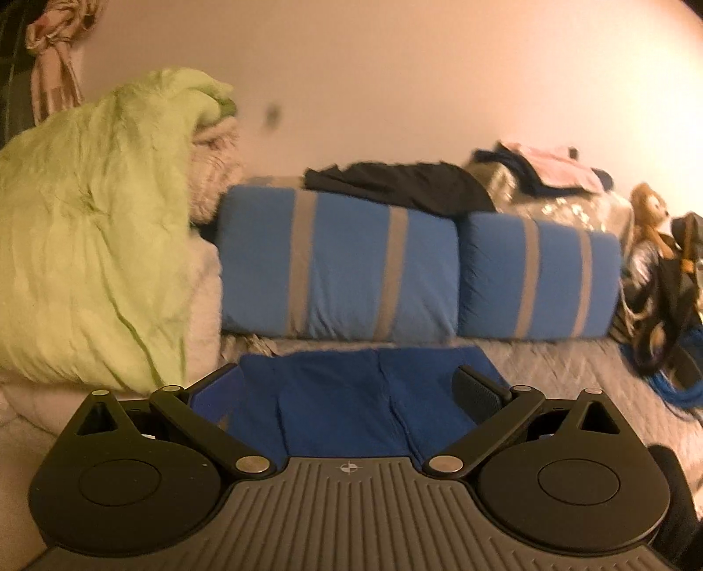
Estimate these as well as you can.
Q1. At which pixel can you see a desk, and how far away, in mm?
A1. I'd need a view that shows the desk, and this one doesn't.

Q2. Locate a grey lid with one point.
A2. No grey lid in view, so I can't say.

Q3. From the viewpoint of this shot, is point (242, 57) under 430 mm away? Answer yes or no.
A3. no

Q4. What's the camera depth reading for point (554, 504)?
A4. Its depth is about 42 mm.

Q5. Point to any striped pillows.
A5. (338, 272)

